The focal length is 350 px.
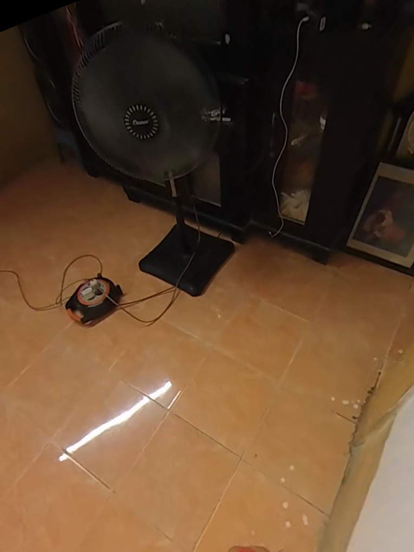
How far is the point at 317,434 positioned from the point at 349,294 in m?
0.614

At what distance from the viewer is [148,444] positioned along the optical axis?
1.193 metres

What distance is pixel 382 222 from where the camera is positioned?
1.557 meters

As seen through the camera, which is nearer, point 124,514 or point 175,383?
point 124,514

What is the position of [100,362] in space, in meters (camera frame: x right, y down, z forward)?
(-0.424, 0.344, 1.385)

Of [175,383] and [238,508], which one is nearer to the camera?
[238,508]

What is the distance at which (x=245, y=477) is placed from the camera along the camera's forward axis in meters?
1.104

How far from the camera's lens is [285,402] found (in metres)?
1.237

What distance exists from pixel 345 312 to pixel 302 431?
0.530 m

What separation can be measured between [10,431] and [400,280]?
66.11 inches

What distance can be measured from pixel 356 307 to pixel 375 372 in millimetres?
291

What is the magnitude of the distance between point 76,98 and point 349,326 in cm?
123.9

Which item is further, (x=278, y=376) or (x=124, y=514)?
(x=278, y=376)

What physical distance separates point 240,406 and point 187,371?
0.798ft

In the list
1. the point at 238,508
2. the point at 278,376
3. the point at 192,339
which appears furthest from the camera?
the point at 192,339

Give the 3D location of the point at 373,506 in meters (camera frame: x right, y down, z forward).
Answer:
(0.343, 0.475, 0.716)

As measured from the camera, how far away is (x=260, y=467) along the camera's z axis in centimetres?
110.9

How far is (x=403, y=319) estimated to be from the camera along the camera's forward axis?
1.412m

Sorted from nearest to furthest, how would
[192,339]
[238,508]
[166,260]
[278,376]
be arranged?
[238,508] → [278,376] → [192,339] → [166,260]

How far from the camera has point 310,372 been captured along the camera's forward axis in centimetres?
131.5

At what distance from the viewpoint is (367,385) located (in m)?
1.253

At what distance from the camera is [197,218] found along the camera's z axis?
66.45 inches

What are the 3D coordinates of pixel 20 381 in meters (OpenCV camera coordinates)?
(-0.729, 0.413, 1.362)
